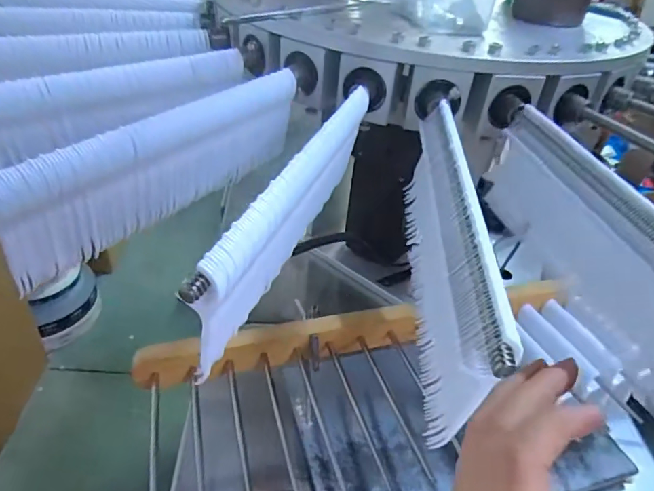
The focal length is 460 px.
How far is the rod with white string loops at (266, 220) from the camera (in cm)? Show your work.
Edges: (367, 89), (202, 328)
Physical size ≈ 15.8 cm
Size in pixels = √((367 − 202)² + (328 − 89)²) = 290 px
Distance = focal length × physical size ÷ size in pixels = 460 × 15.8 ÷ 290 = 25.1 cm
